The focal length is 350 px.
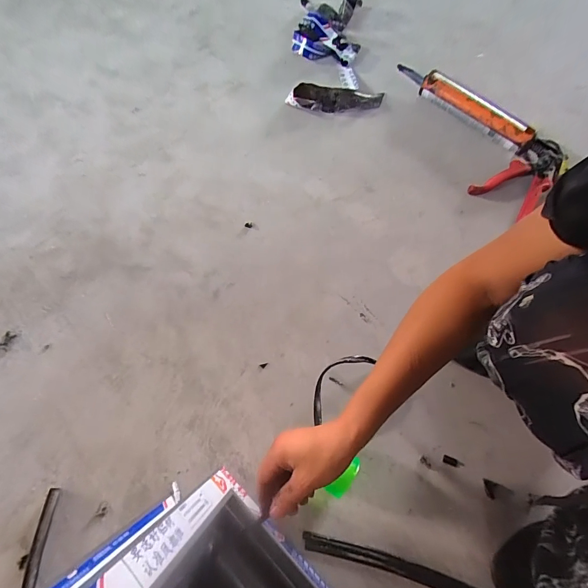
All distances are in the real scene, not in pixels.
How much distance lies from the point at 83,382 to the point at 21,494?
16.7 centimetres

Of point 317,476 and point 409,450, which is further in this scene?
point 409,450

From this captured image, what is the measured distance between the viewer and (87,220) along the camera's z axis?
65.7 centimetres

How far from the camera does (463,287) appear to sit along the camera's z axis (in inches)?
14.48

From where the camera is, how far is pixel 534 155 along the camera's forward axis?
2.238 ft

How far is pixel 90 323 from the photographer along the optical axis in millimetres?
589

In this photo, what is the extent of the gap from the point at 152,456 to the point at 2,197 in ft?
1.85

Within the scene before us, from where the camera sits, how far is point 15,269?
610 millimetres

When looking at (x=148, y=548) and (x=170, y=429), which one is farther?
(x=170, y=429)

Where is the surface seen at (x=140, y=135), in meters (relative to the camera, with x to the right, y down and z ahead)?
(-0.312, -0.322, 0.707)

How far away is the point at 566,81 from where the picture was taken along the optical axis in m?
0.82

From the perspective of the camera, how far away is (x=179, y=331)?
590 millimetres

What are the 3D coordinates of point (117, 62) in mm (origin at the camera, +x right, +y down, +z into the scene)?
(-405, -530, 798)

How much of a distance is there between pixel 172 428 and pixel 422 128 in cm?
73.4

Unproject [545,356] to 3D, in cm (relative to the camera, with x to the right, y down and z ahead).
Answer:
(14.0, 3.5, 19.4)

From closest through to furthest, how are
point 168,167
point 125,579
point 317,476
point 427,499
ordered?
point 125,579 → point 317,476 → point 427,499 → point 168,167

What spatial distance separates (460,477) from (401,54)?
2.955 ft

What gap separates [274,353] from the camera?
577 millimetres

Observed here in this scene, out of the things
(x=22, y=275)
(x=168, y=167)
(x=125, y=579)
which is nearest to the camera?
(x=125, y=579)

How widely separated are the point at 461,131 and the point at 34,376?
0.90 meters

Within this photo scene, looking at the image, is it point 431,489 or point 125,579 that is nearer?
point 125,579

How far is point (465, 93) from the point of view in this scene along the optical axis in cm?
67.9

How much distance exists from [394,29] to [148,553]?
1.04m
